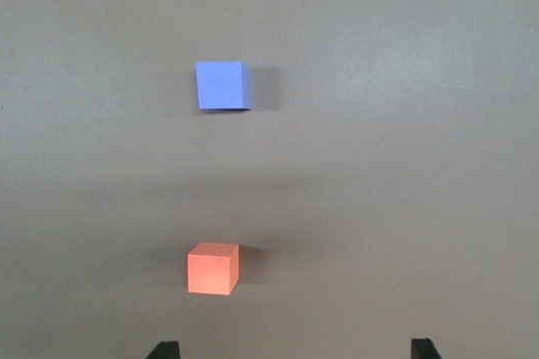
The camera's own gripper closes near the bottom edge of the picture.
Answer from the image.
[request] Question for the scene: gripper goes 200 mm ahead in its facing direction — is the orange block at pixel (212, 262) still beyond it?
[reply] Yep.
[request] Starting from the current fingertip position, how should the arm move in the gripper frame to reach the blue block at pixel (223, 80) (millimeters)? Count right and up and forward as positive.
[reply] -113, 179, 369
[request] Gripper needs to go left or right to reach the orange block at pixel (212, 262)?
[reply] left
